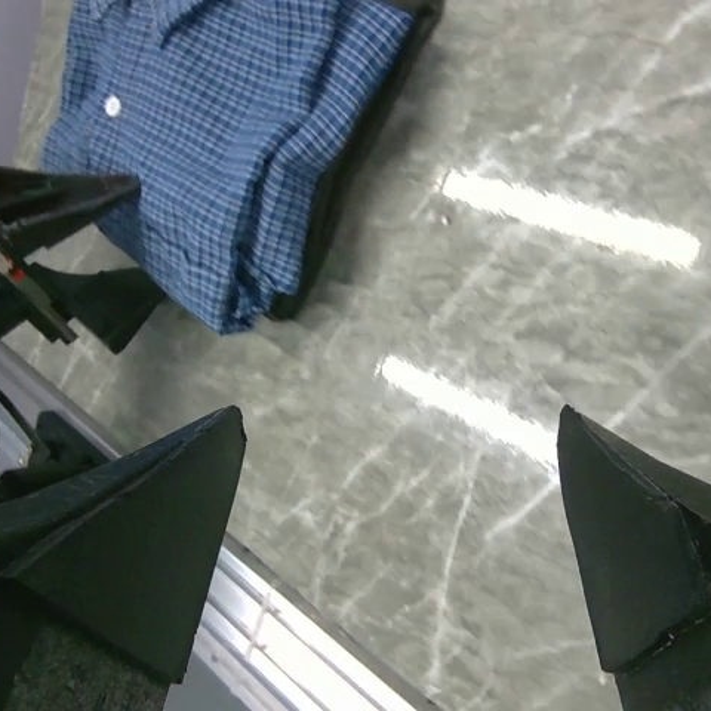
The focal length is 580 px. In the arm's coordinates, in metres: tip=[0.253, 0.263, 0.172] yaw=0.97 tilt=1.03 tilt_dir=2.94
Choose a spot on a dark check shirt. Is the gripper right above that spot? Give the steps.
Dark check shirt: pixel (282, 178)
Where the gripper would land: (587, 400)
Offset right in the image ≈ -0.142 m
Offset up in the image ≈ 0.116 m
Image right, in the arm's axes = (cos(yaw), sin(yaw)) = (cos(0.97), sin(0.97)) = (0.565, 0.825)
Image up, in the arm's axes = (-sin(yaw), cos(yaw)) = (-0.825, 0.565)
Move = offset right · image right + offset up · image up = -0.142 · (0.565, 0.825) + 0.116 · (-0.825, 0.565) = (-0.176, -0.052) m
Target = tip + move = (0.253, 0.263) + (-0.176, -0.052) = (0.077, 0.211) m
Length of the move = √((-0.176)² + (-0.052)²) = 0.184 m
Lined up (within 0.02 m)? 0.184 ≥ 0.02, so no
